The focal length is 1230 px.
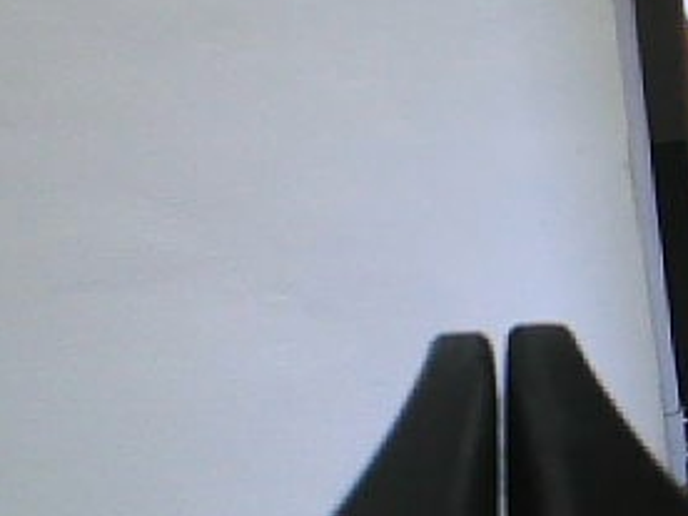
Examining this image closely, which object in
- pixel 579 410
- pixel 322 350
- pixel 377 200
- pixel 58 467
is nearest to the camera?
pixel 579 410

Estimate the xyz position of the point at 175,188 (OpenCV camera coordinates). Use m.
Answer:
(-0.111, -0.047, 0.837)

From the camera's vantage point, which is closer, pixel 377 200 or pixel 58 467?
pixel 377 200

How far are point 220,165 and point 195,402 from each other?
8.04 inches

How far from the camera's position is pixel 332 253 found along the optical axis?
864 millimetres

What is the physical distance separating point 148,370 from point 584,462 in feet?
2.797

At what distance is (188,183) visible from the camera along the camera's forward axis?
835mm

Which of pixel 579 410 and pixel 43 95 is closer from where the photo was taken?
pixel 579 410

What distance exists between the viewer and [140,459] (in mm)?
978

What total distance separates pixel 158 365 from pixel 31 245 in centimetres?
12.8

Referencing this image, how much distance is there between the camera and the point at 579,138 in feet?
2.638

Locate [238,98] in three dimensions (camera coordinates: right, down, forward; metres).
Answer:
(-0.068, -0.102, 0.797)

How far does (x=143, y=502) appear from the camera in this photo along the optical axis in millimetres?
1002

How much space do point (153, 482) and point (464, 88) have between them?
0.407 m

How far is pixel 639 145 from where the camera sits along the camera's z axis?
825 mm

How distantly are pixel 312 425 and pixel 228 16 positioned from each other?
33.7cm

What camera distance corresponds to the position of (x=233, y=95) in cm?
79.6

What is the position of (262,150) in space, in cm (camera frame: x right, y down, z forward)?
(-5.3, -7.0, 81.9)

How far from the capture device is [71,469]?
983mm

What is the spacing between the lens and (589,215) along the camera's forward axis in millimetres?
841

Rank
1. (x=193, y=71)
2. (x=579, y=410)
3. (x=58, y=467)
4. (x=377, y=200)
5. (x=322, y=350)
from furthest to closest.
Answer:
(x=58, y=467) → (x=322, y=350) → (x=377, y=200) → (x=193, y=71) → (x=579, y=410)

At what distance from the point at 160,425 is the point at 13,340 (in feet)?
0.406
